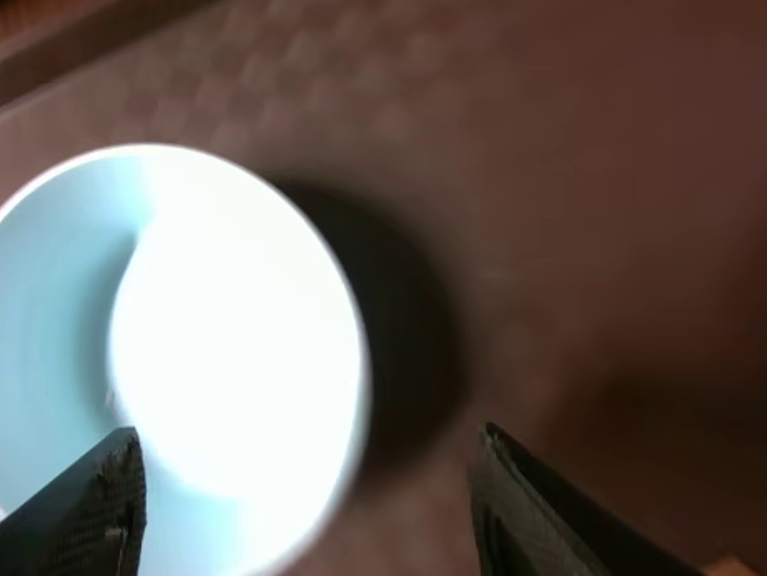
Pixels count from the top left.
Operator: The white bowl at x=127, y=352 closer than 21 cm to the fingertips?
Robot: Yes.
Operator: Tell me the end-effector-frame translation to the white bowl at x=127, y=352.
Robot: Left 6.3 cm, down 2.9 cm and forward 8.2 cm.
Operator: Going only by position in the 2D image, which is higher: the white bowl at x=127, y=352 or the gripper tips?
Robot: The white bowl at x=127, y=352.
